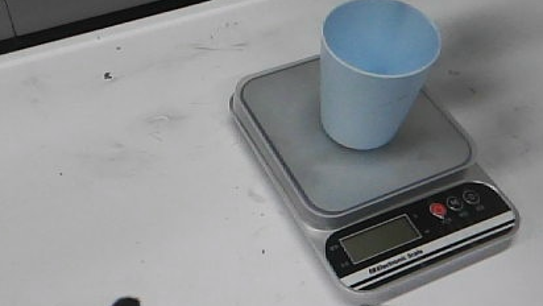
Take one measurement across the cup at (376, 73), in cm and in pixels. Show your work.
Actual span: about 6.7 cm
Opposite edges: (320, 73), (427, 73)
Apparent span = 427 - 320 = 107 px
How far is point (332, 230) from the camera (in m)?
0.438
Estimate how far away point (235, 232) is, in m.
0.458
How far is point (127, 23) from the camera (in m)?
0.592
